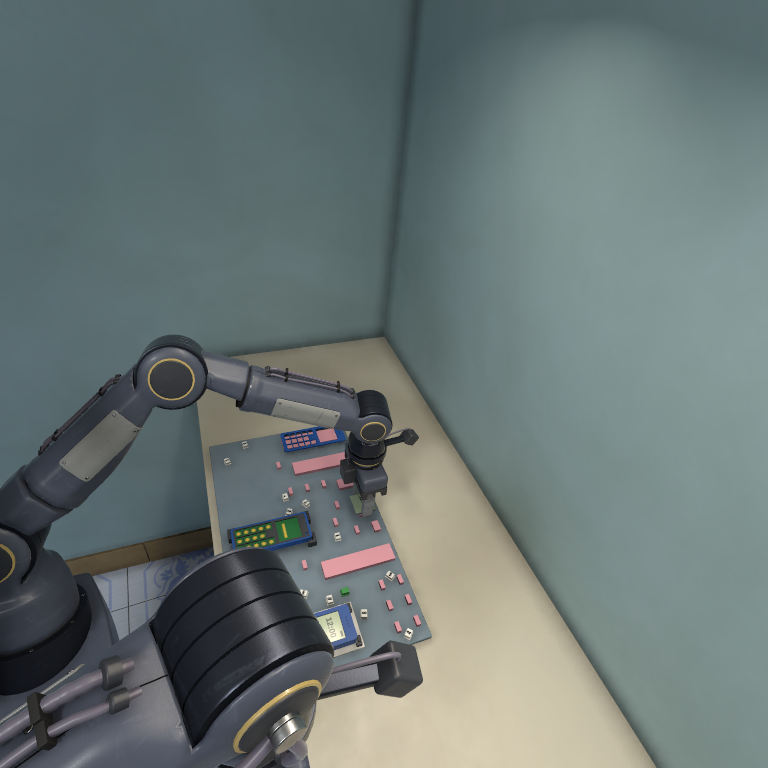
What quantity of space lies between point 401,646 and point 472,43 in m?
0.927

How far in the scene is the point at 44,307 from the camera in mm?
1112

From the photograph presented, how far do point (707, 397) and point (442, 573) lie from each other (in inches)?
21.44

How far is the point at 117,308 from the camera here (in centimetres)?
117.0

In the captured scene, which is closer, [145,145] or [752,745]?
[752,745]

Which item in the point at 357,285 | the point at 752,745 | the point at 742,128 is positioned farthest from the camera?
the point at 357,285

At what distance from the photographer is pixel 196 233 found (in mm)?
1127

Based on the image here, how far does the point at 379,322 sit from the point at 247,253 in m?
0.435

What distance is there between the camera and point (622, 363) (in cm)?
64.3

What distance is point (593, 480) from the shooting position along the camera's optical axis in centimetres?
72.9

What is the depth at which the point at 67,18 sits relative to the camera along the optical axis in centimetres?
83.8

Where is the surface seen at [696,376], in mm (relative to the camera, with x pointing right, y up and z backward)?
(346, 8, -548)

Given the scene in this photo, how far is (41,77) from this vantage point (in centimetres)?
87.2

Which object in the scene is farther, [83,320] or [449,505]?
[83,320]

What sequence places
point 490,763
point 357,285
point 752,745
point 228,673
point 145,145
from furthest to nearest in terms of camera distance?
point 357,285 > point 145,145 > point 490,763 > point 752,745 > point 228,673

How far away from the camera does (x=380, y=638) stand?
0.790 meters

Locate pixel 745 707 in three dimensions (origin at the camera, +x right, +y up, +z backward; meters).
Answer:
(0.404, -0.362, -0.554)

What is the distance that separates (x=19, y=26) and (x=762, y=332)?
3.825ft

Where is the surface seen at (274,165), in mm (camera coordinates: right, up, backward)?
(-242, 483, -1095)

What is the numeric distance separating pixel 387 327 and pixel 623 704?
3.361 ft

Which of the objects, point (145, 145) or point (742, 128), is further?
point (145, 145)

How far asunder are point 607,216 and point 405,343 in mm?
755

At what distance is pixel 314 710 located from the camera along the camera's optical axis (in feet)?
0.933
